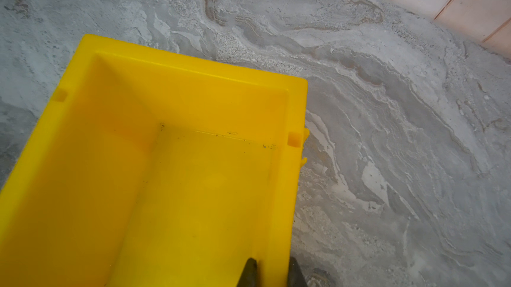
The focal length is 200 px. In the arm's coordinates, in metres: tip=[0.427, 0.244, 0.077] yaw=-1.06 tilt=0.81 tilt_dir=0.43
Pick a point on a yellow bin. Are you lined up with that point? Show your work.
Yellow bin: at (148, 192)
Spot straight below the gripper: (268, 267)
Error right in the image ≈ -0.087 m
Error up in the image ≈ 0.042 m
Image right, in the arm's axes = (cos(yaw), sin(yaw)) = (cos(-1.06), sin(-1.06)) = (0.489, -0.872)
Image up, in the arm's axes = (-sin(yaw), cos(yaw)) = (0.872, 0.489)
Move = error right × image right + error up × image up = -0.087 × (0.489, -0.872) + 0.042 × (0.872, 0.489) = (-0.006, 0.096) m
Target = tip + move = (0.427, 0.244) + (-0.006, 0.096) = (0.421, 0.340) m
Length of the move = √((-0.006)² + 0.096²) = 0.096 m
Lined up (within 0.02 m)? 0.096 ≥ 0.02, so no
